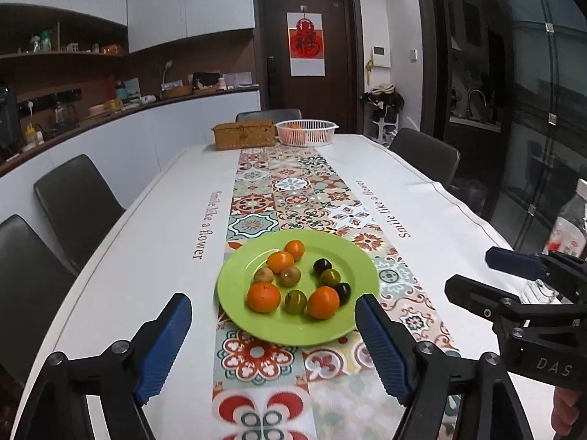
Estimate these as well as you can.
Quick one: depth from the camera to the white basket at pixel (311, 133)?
95.8 cm
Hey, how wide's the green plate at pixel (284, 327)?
21.4 cm
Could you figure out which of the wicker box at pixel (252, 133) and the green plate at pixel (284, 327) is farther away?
the wicker box
